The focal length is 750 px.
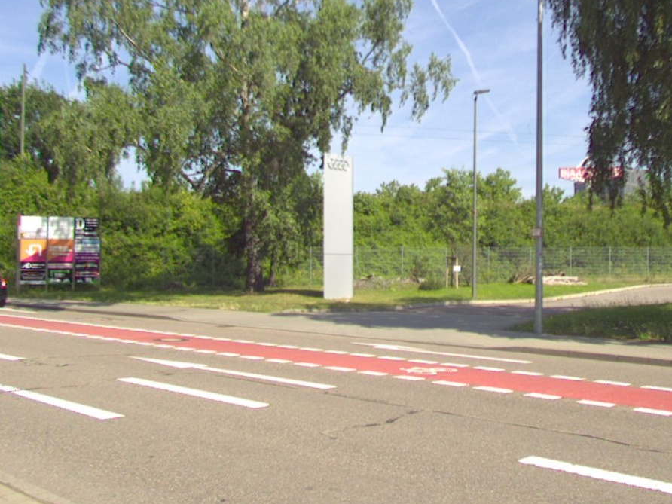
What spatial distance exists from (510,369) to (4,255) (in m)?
39.1

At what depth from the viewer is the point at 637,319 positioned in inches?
690

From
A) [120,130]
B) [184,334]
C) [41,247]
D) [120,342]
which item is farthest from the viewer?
[41,247]

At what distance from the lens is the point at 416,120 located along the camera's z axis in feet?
102

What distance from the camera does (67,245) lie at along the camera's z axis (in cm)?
3995

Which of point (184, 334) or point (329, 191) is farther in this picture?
point (329, 191)

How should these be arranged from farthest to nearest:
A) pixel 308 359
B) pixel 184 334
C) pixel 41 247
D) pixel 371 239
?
pixel 371 239 > pixel 41 247 > pixel 184 334 > pixel 308 359

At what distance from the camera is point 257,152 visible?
33.7 metres

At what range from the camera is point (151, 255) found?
4549cm

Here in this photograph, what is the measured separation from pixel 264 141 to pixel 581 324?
18.8 meters

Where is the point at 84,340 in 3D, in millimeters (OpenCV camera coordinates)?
(-5420, 1844, 16734)

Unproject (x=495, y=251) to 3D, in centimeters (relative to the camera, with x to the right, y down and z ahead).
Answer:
(1057, -6, 4908)

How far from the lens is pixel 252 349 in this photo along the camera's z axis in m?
14.9

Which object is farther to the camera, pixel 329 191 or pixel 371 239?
pixel 371 239

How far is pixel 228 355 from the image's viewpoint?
45.3 feet

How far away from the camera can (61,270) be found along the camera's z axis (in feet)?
131

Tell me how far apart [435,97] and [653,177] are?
48.4 ft

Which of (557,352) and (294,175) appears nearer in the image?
(557,352)

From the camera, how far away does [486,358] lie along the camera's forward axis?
45.4ft

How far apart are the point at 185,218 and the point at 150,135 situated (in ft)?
70.3

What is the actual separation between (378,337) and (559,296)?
17007mm

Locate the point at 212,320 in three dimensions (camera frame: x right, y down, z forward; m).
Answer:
(-3.76, 2.05, 23.54)

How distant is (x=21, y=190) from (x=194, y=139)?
21442 millimetres
